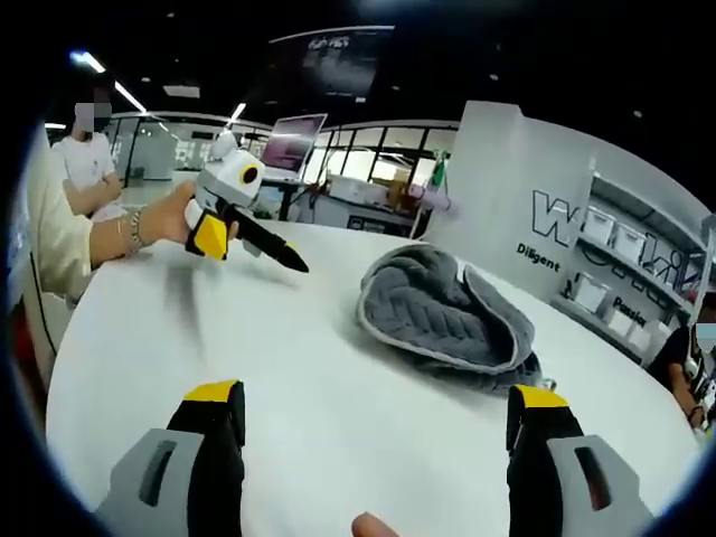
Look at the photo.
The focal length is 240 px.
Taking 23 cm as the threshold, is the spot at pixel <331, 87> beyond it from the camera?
yes
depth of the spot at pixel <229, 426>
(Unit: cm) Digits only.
6.0
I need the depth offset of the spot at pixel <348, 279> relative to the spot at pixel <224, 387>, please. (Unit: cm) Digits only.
31.8
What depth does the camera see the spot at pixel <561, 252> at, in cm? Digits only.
186.5
